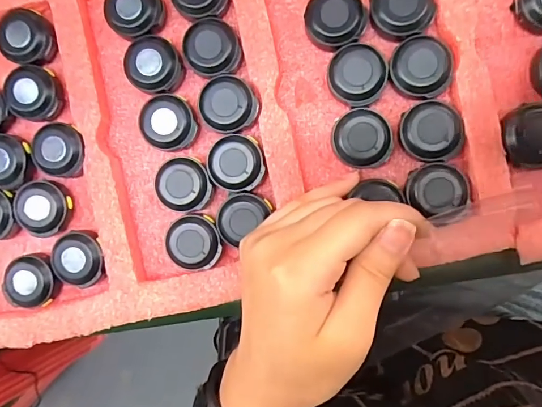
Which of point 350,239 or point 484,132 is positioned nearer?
point 350,239

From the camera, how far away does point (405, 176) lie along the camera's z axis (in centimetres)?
21.5

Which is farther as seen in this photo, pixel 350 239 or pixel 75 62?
pixel 75 62

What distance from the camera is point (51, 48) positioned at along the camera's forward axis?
231 mm

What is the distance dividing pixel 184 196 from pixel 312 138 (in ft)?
0.240

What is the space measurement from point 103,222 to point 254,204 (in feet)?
0.272

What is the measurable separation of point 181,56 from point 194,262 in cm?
10.8

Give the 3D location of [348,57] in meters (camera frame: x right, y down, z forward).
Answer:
(0.038, -0.071, 0.205)

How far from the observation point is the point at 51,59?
9.33 inches

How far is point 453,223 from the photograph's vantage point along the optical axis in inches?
8.00

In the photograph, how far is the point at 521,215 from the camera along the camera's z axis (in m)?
0.200

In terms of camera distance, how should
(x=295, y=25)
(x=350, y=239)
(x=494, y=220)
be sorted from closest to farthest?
(x=350, y=239) → (x=494, y=220) → (x=295, y=25)

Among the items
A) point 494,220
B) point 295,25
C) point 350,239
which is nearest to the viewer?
point 350,239

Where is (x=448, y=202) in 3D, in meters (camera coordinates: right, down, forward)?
(0.086, -0.001, 0.203)

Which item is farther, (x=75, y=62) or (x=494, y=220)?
(x=75, y=62)

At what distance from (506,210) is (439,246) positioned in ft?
0.115

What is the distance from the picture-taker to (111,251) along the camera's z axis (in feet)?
0.744

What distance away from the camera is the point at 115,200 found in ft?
0.744

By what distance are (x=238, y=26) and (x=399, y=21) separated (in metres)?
0.079

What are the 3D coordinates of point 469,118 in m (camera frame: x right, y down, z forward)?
(0.095, -0.041, 0.202)

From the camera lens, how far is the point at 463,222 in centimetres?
20.3

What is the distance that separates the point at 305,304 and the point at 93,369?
130.6 centimetres

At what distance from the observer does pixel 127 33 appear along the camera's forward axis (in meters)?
0.225
